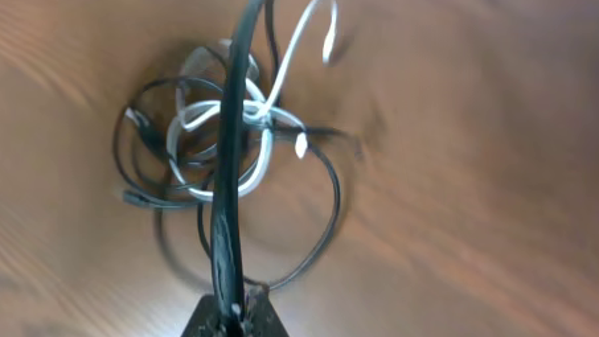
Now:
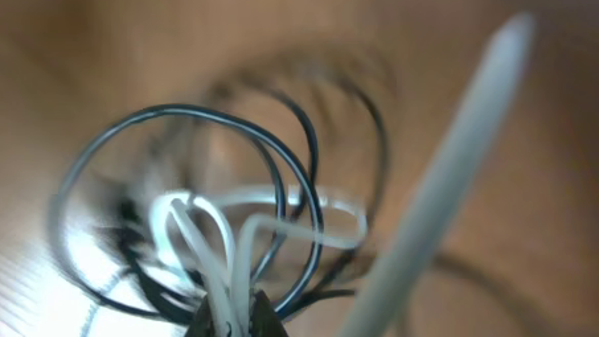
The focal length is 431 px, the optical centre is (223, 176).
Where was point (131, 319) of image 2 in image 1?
out of view
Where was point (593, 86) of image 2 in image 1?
out of view
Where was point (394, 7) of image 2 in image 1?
[496, 127]
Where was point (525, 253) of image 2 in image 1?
out of view
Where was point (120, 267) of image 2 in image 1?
hidden
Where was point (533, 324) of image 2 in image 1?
out of view
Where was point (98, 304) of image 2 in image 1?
out of view
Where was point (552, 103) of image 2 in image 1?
out of view
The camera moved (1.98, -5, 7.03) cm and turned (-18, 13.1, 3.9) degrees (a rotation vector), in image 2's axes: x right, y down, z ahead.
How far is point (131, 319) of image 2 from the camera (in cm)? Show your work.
Match in image 1: out of view, so can't triangulate
Estimated depth: about 29.8 cm
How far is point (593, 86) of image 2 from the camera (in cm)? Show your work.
Match in image 1: out of view, so can't triangulate
Estimated depth: about 27.0 cm
